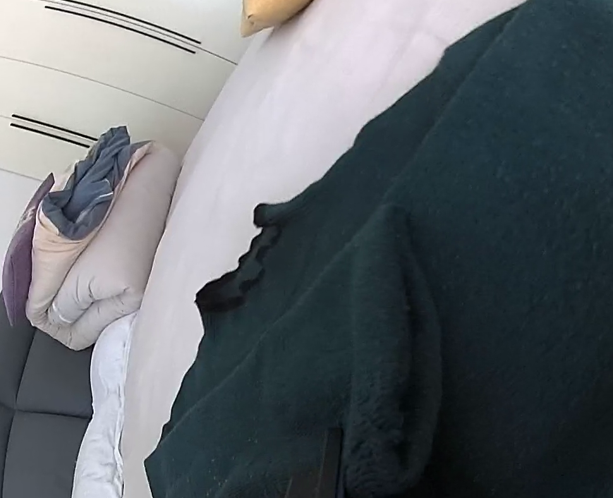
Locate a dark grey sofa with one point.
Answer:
(0, 457)

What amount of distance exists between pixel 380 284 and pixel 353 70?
0.711 ft

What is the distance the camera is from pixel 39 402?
118.1cm

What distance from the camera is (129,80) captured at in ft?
6.695

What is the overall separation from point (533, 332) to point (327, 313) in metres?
0.078

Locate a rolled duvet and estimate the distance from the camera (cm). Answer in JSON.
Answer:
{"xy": [102, 274], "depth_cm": 106.1}

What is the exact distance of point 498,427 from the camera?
75 millimetres

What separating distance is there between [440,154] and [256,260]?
6.17 inches

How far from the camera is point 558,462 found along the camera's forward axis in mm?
60

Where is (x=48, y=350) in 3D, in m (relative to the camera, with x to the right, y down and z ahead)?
(-1.096, 0.344, 1.329)

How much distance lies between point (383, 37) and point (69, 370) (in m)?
1.598

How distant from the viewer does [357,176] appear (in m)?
0.179

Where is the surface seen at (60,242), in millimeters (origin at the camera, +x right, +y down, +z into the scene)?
(-732, -61, 998)

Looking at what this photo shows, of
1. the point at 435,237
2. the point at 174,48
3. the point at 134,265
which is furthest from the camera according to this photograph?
the point at 174,48

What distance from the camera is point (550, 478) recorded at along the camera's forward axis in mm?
60

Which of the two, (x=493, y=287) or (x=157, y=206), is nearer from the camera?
(x=493, y=287)

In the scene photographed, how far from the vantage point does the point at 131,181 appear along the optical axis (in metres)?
1.233

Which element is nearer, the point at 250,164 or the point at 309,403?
the point at 309,403

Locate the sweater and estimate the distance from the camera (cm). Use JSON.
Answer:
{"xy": [607, 255], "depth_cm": 6.6}

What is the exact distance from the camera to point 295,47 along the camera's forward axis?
0.501 metres
